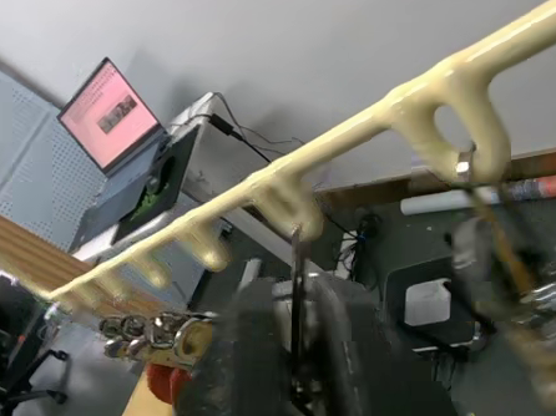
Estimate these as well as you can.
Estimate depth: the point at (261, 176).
approximately 125 mm
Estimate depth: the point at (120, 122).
approximately 1306 mm
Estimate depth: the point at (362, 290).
approximately 88 mm
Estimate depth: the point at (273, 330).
approximately 75 mm
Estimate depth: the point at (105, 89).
approximately 1244 mm
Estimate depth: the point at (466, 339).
approximately 1008 mm
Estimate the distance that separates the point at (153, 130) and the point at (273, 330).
approximately 1285 mm
